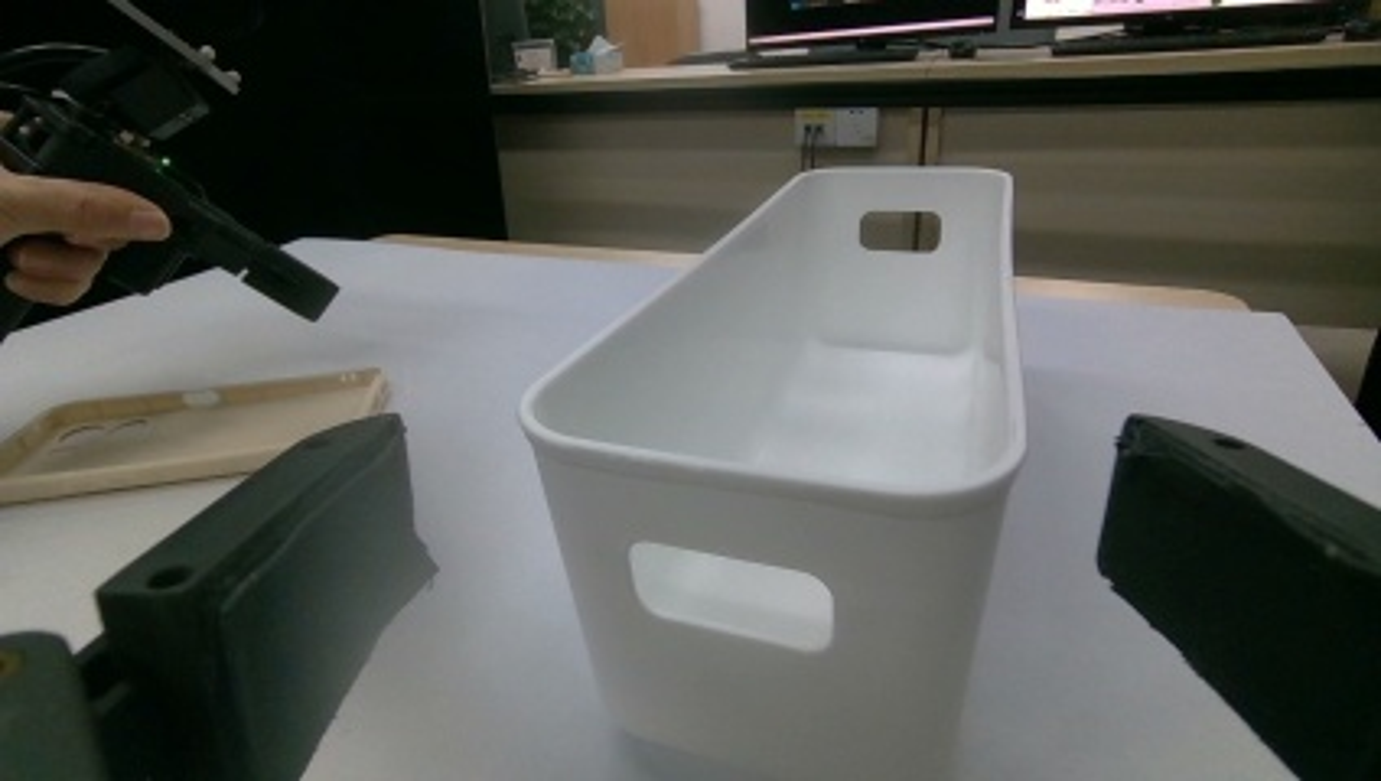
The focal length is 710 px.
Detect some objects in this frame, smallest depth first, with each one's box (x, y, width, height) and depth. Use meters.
white plastic bin: [521, 169, 505, 612], 0.119 m
beige phone case: [0, 368, 388, 136], 0.345 m
white power outlet: [834, 107, 45, 39], 1.451 m
white power outlet: [795, 107, 42, 39], 1.463 m

